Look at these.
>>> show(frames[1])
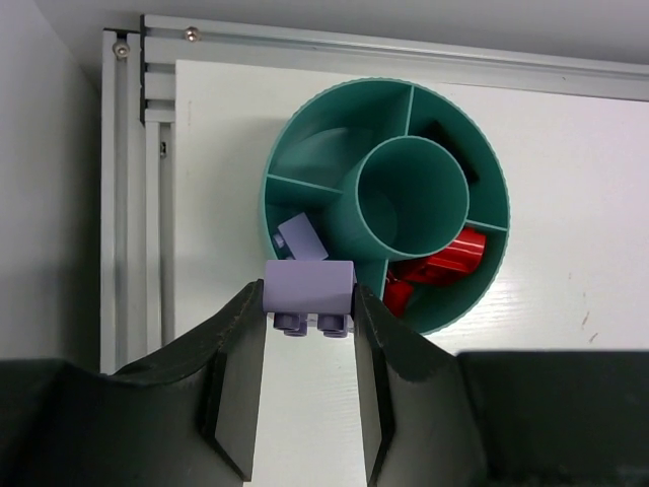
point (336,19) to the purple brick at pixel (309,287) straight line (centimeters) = 29.0
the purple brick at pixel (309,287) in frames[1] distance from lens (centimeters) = 13.9
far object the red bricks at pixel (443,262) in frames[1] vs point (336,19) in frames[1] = point (336,19) in frames[1]
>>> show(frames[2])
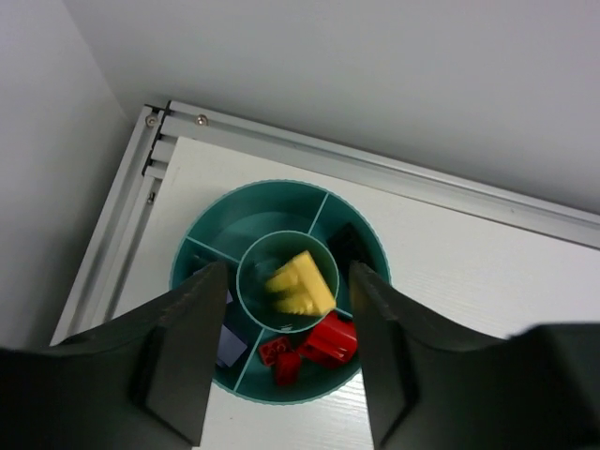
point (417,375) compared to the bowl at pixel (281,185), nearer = point (417,375)
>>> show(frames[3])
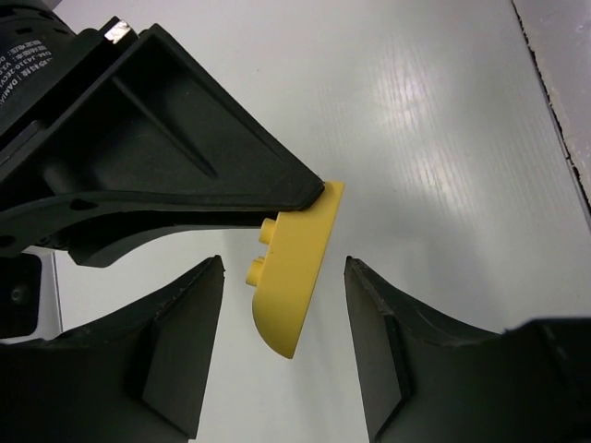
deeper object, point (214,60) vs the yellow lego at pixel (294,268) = point (214,60)
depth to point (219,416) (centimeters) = 41.3
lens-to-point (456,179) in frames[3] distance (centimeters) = 29.5
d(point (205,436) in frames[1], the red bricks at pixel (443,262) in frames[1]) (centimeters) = 19.2
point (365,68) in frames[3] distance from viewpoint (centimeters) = 33.8
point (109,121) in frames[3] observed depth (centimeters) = 13.0
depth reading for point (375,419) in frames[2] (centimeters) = 11.3
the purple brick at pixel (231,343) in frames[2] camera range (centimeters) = 26.2
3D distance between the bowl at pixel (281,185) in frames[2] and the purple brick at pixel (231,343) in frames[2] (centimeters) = 11.9
